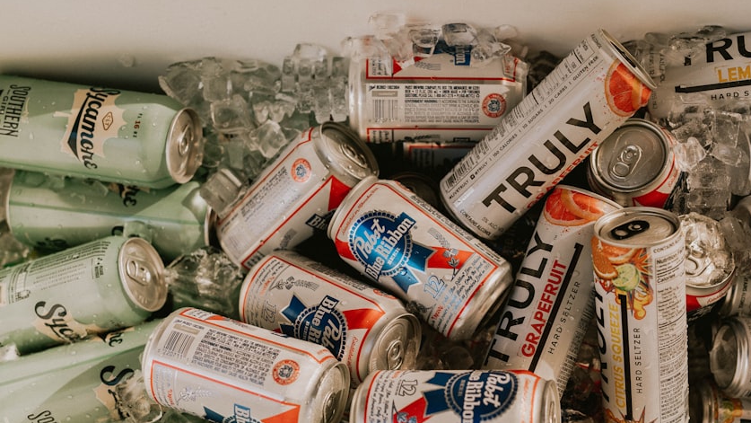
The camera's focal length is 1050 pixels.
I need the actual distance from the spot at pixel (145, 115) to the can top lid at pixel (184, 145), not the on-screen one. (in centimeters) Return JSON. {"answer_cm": 3.5}
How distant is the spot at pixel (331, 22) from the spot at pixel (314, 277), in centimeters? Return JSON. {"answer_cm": 17.2}
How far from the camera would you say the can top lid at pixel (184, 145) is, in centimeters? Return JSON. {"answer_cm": 72.6}
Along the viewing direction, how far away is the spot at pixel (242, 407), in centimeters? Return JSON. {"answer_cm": 62.0}
